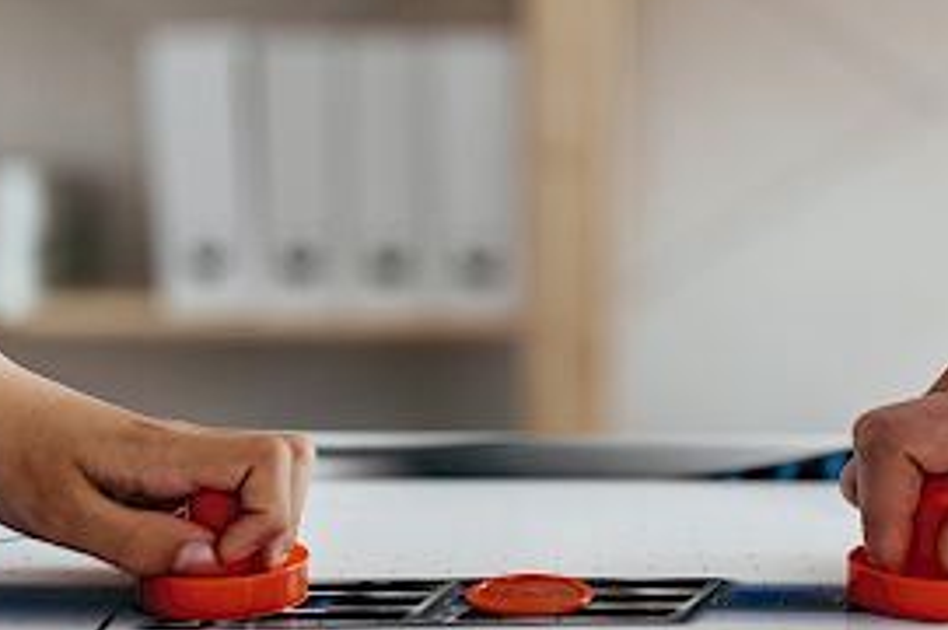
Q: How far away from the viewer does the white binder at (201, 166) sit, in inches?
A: 122.8
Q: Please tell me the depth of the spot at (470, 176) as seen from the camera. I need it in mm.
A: 3115
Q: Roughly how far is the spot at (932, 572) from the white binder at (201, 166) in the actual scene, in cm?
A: 151.2
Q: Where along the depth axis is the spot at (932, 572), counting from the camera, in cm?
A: 180.4
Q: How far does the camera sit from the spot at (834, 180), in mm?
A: 3406
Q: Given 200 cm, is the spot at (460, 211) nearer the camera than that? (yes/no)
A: no
